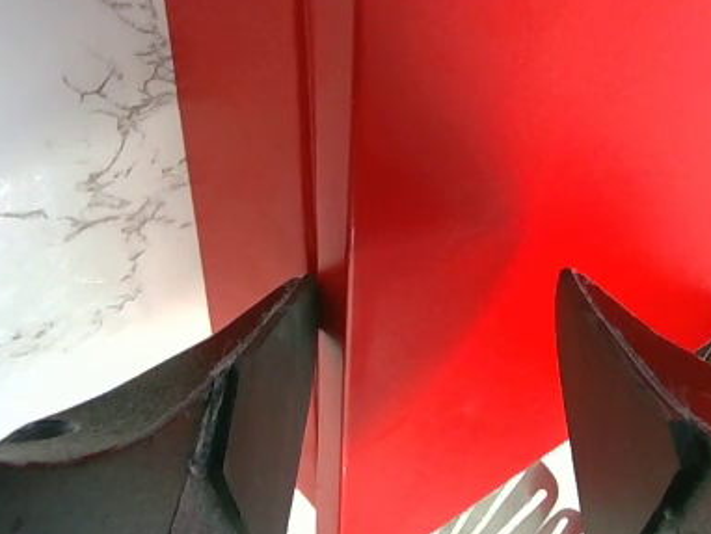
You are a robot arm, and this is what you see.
depth of point <514, 25> - 12.6 cm
depth of point <373, 235> - 13.4 cm
depth of point <613, 382> - 9.8 cm
depth of point <324, 352> - 15.4 cm
